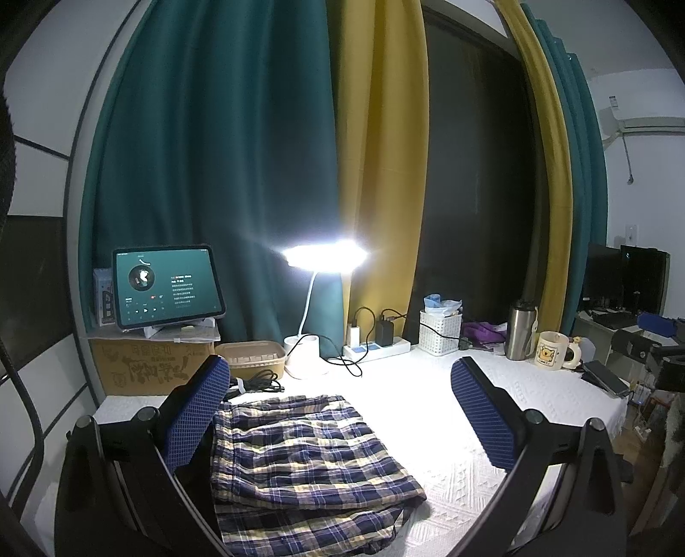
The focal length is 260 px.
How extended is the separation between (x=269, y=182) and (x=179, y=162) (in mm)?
241

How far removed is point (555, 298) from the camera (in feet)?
2.45

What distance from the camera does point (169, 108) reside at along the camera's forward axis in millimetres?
431

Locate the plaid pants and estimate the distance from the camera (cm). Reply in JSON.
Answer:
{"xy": [308, 463], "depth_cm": 27.9}

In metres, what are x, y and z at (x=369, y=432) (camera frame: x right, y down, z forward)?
(0.047, 0.236, 0.364)

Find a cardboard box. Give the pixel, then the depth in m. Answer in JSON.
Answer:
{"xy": [146, 364], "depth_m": 0.382}

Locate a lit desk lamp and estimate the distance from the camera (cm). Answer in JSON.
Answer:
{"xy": [323, 257], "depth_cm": 48.7}

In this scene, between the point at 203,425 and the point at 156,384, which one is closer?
the point at 203,425

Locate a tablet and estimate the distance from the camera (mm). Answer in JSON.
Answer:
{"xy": [167, 287], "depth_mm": 451}

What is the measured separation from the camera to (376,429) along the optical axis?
39.7cm

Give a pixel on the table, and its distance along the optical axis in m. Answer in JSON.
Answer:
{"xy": [433, 394], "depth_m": 0.498}

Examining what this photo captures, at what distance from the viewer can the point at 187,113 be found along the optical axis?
455 mm

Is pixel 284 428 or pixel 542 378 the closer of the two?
pixel 284 428

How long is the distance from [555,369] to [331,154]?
2.536ft

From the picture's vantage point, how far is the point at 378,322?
0.71m

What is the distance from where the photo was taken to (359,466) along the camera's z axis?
0.29 metres

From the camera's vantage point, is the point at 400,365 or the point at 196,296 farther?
the point at 400,365

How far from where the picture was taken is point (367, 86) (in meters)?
0.49

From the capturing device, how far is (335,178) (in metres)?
0.51

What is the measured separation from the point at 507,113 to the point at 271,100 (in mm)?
986

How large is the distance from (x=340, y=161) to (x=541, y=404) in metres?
0.68

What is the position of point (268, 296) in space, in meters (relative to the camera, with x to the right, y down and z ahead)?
(-0.168, 0.033, 0.600)
